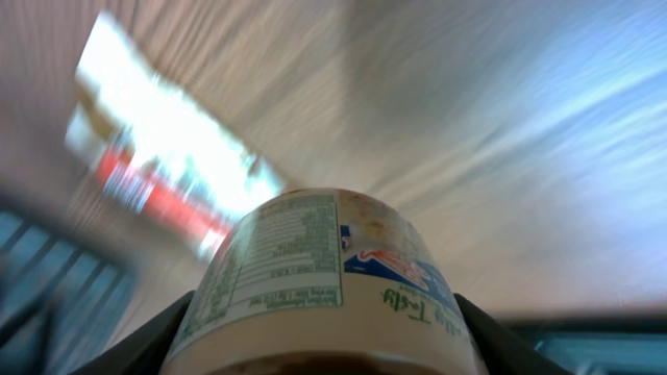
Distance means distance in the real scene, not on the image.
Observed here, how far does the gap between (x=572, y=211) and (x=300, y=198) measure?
0.167m

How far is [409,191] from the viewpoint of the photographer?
209mm

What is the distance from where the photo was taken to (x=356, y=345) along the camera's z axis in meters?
0.056

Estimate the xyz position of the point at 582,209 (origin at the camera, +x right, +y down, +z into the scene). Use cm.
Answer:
(13.6, 1.3, 18.1)

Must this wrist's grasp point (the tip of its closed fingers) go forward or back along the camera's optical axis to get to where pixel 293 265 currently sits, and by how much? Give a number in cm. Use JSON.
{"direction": "back", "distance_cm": 2.3}

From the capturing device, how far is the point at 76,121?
0.254 metres

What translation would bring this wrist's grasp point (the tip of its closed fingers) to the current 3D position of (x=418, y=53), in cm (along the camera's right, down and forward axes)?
(3.8, -9.2, 5.1)

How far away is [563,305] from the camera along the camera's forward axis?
0.816 ft

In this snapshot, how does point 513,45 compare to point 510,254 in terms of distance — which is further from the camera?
point 510,254

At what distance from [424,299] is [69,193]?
0.409 metres

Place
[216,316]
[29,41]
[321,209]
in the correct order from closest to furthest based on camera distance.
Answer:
1. [216,316]
2. [321,209]
3. [29,41]

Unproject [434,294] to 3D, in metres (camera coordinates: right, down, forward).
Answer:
(0.022, 0.023, 0.072)

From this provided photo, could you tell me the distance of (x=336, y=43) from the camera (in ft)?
0.502

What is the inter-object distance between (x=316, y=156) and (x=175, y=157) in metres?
0.115

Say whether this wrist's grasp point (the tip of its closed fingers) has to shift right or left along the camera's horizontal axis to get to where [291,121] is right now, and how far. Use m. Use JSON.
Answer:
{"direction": "left", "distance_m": 0.022}

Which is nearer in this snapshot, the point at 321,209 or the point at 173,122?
the point at 321,209

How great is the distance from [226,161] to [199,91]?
0.056 m

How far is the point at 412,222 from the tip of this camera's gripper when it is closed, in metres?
0.145

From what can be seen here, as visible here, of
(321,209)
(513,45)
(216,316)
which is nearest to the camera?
(216,316)

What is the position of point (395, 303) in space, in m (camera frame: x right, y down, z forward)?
(0.012, 0.023, 0.065)

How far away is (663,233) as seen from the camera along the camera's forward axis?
17.6cm

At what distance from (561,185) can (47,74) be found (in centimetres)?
32.3

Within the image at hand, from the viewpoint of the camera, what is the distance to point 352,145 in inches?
7.66

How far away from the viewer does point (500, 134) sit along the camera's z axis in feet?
0.534

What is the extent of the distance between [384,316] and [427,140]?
131 millimetres

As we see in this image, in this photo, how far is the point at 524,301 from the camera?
0.850ft

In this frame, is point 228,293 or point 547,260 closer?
point 228,293
